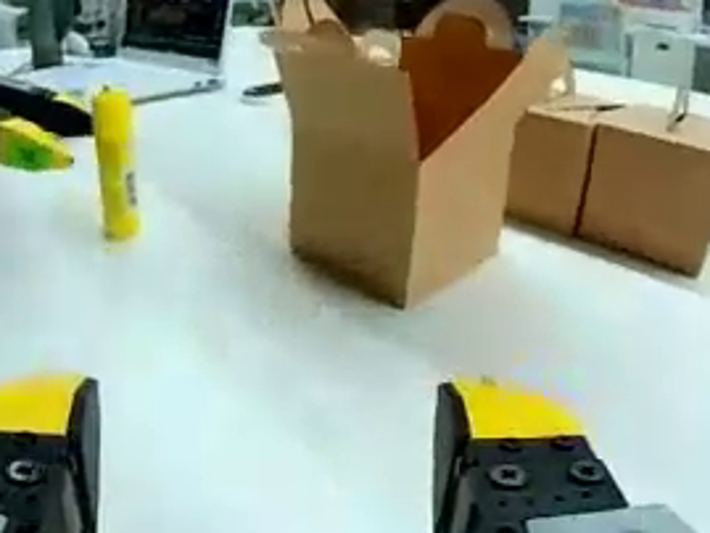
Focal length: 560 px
What is the distance between the glue stick seen at (114, 164) and the laptop seen at (178, 1), measured point to point? I need it in centimetres. No need to be exact. Use a full sentence.
Taking depth into account, the glue stick seen at (114, 164) and the laptop seen at (178, 1) are 63cm apart.
If you measured straight from the point at (249, 481) to the point at (613, 25) with a ruler, what would you get? I need it in centimetres. No need to be exact. Use a full sentence.
The straight-line distance between the point at (249, 481) and the point at (613, 25) is 338cm.
Estimate depth: the glue stick seen at (114, 164). I need it in centimetres. No need to be exact. Use a full sentence.
The camera sees the glue stick seen at (114, 164) at a depth of 32cm.
How far does the camera sit from the laptop seen at (178, 1)? I need it in centimetres. No need to be exact. Use a full sentence.
The laptop seen at (178, 1) sits 81cm from the camera.
For the point at (684, 225) and the point at (249, 481), whose distance to the camera is larger? Use a full sentence.
Checking the point at (684, 225) against the point at (249, 481), the farther from the camera turns out to be the point at (684, 225).
Estimate the distance from the camera to the point at (587, 43). I need it in centimetres. No need to be exact. Use a full sentence.
Along the camera's viewing axis, the point at (587, 43) is 294cm out.
The point at (687, 201) closer than 60cm to the lens? True or false?
True
How far from the point at (653, 14) is the point at (386, 328)? I need it in centimetres. No need to be exact. Use a full sentence.
The actual distance between the point at (386, 328) and the point at (653, 14) is close to 397cm.
